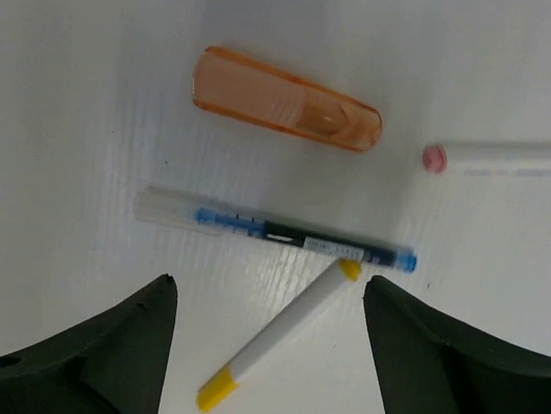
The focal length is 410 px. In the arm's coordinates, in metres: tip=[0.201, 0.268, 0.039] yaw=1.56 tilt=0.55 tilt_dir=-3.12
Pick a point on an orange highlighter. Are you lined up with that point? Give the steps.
Orange highlighter: at (285, 102)
Spot straight below the gripper: (272, 238)
Offset right in the picture: about 0.006 m
Offset up in the picture: about 0.064 m
Picture right, in the arm's axes = (cos(yaw), sin(yaw)) = (cos(1.56), sin(1.56)) = (0.011, 1.000)
Picture up, in the arm's axes = (-sin(yaw), cos(yaw)) = (-1.000, 0.011)
Move = offset right * picture right + offset up * picture up = 0.006 * (0.011, 1.000) + 0.064 * (-1.000, 0.011) = (-0.064, 0.007) m
Target = tip + move = (0.201, 0.268) + (-0.064, 0.007) = (0.137, 0.275) m
Distance to move = sqrt((-0.064)^2 + 0.007^2) = 0.064 m
Lined up (within 0.02 m)? 0.064 >= 0.02, so no
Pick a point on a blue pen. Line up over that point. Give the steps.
Blue pen: at (280, 233)
Spot straight below the gripper: (272, 238)
Offset right in the picture: about 0.004 m
Offset up in the picture: about 0.002 m
Picture right, in the arm's axes = (cos(yaw), sin(yaw)) = (cos(1.56), sin(1.56)) = (0.011, 1.000)
Picture up, in the arm's axes = (-sin(yaw), cos(yaw)) = (-1.000, 0.011)
Move = offset right * picture right + offset up * picture up = 0.004 * (0.011, 1.000) + 0.002 * (-1.000, 0.011) = (-0.002, 0.004) m
Target = tip + move = (0.201, 0.268) + (-0.002, 0.004) = (0.199, 0.272) m
Distance to move = sqrt((-0.002)^2 + 0.004^2) = 0.004 m
Lined up already (within 0.02 m)? 0.004 < 0.02, so yes
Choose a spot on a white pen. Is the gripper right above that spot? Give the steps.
White pen: at (275, 336)
Spot straight below the gripper: (272, 238)
Offset right in the picture: about 0.002 m
Offset up in the picture: about -0.055 m
Picture right, in the arm's axes = (cos(yaw), sin(yaw)) = (cos(1.56), sin(1.56)) = (0.011, 1.000)
Picture up, in the arm's axes = (-sin(yaw), cos(yaw)) = (-1.000, 0.011)
Move = offset right * picture right + offset up * picture up = 0.002 * (0.011, 1.000) + (-0.055) * (-1.000, 0.011) = (0.055, 0.001) m
Target = tip + move = (0.201, 0.268) + (0.055, 0.001) = (0.256, 0.269) m
Distance to move = sqrt(0.055^2 + 0.001^2) = 0.055 m
Lined up (within 0.02 m)? 0.055 >= 0.02, so no
